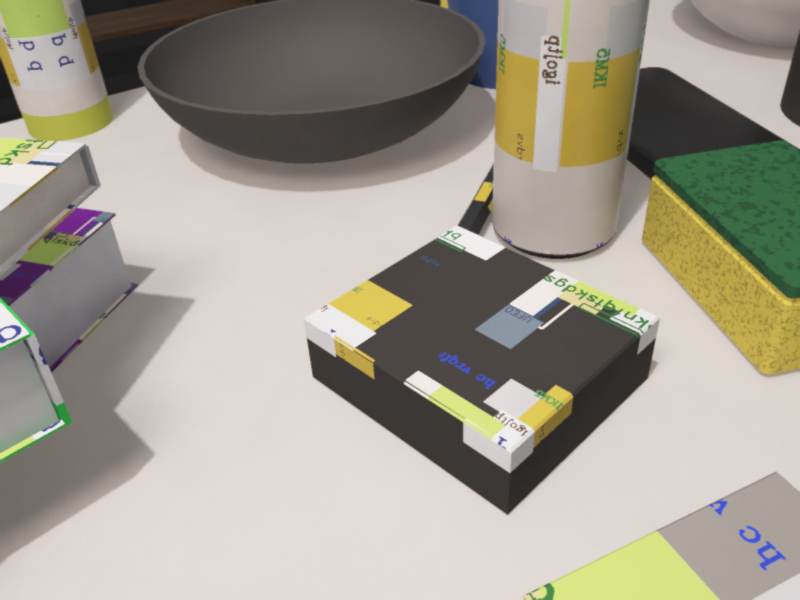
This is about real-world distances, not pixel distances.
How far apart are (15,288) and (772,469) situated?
24.6 centimetres

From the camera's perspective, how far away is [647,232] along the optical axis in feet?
1.029

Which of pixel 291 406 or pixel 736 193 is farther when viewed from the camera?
pixel 736 193

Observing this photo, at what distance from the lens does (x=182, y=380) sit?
267mm

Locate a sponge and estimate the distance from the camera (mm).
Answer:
[735, 242], 255 mm

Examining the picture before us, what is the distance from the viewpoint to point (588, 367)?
22.2 centimetres

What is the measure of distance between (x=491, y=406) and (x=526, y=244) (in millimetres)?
116

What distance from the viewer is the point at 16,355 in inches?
7.35

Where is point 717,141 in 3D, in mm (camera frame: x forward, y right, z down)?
(376, 156, -78)

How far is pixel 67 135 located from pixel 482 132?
234 mm

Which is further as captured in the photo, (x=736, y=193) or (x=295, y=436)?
(x=736, y=193)

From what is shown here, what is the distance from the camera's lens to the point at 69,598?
201 millimetres

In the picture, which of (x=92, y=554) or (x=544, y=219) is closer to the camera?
(x=92, y=554)

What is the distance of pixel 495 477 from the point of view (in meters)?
0.210

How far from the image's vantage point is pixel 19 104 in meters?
0.428

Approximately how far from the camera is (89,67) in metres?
0.425

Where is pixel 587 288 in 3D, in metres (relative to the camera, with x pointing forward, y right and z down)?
(0.253, 0.062, -0.004)

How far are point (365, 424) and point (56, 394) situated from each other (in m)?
0.093
